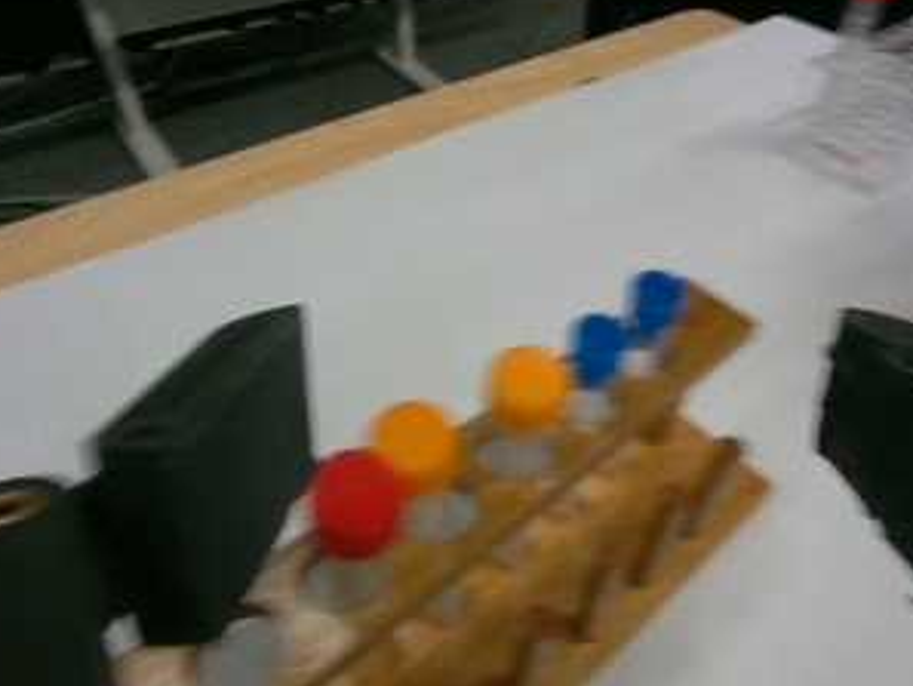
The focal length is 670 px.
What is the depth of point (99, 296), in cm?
35.9
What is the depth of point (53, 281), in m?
0.365
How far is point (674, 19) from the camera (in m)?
0.736
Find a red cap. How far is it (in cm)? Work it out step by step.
Position in the image: (358, 493)
Opposite edges: (356, 450), (356, 558)
Size in pixels = 558 - 450 = 108 px
Physical size ≈ 2.2 cm
Distance from the camera = focal length × physical size / size in pixels = 670 × 2.2 / 108 = 13.6 cm
